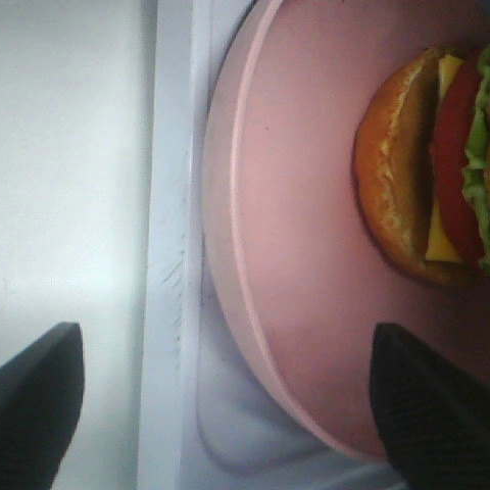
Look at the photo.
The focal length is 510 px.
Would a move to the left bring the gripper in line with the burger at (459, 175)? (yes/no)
no
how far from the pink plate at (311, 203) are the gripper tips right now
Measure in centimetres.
about 10.7 cm
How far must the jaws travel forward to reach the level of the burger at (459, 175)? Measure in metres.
about 0.086 m
